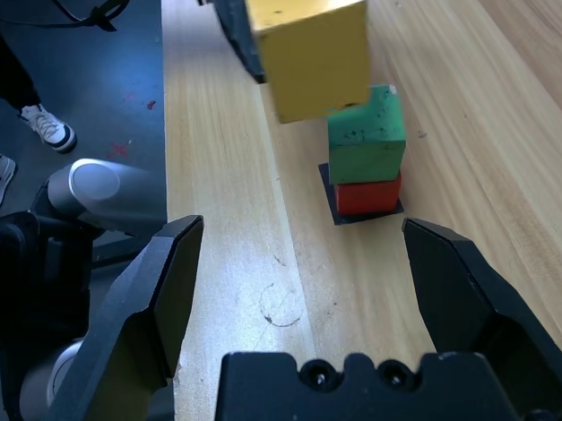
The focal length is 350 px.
How far off is the spot at pixel (94, 39) from whoever took this picture, in cm? A rough figure will do. Don't use digits.
One hundred seventy-three centimetres.
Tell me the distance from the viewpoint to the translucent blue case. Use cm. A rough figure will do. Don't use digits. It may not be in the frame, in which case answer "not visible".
not visible
what depth is the spot at pixel (218, 356) at
Use cm. A rough figure will do. Don't use digits.
Twenty-one centimetres.
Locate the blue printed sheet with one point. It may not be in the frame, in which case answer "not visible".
not visible
Where in the image can you see the red block? It may not be in the frame, in which case answer "not visible".
(368, 197)
If I'm looking through this camera, how far away is the green block, in cm? A rough figure will do. Don't use digits. It may not be in the frame, in which case answer "not visible".
Eighteen centimetres.
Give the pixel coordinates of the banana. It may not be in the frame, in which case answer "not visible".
not visible
